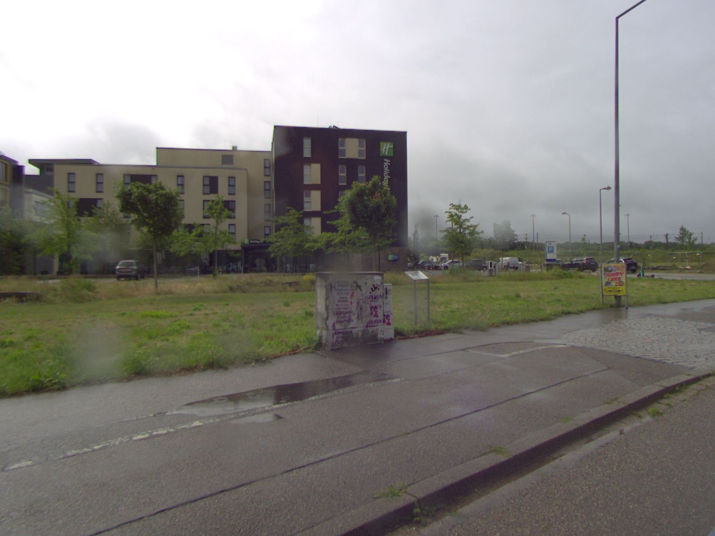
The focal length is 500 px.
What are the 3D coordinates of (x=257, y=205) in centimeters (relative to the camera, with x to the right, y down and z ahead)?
(-1369, -829, 6798)

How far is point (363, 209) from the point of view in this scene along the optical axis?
26.8 metres

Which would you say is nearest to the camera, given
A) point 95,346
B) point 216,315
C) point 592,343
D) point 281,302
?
point 95,346

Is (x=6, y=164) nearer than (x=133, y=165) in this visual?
No

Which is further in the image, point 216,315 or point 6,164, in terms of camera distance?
point 6,164

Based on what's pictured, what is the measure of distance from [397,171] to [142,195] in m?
42.0

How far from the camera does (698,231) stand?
2853 inches

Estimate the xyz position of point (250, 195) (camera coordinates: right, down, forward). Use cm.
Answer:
(-1456, -960, 6783)

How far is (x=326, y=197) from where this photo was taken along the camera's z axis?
187 ft

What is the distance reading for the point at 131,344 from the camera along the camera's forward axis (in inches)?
317

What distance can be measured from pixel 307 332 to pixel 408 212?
52051mm

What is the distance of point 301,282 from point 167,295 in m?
6.29

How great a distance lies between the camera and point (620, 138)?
14550 millimetres

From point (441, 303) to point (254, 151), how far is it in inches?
2261

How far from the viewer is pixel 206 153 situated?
66.6 meters

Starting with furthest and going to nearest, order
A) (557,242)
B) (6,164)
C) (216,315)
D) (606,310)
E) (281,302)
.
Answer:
1. (6,164)
2. (557,242)
3. (281,302)
4. (606,310)
5. (216,315)

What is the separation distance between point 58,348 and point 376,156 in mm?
53064

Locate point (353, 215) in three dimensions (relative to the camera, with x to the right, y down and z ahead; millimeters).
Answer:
(-237, -2795, 27439)

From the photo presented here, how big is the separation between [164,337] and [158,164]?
206 ft

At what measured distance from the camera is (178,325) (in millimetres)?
10493

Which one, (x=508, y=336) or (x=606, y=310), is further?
(x=606, y=310)

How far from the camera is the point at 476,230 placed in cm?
3922

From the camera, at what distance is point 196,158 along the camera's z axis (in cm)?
6638
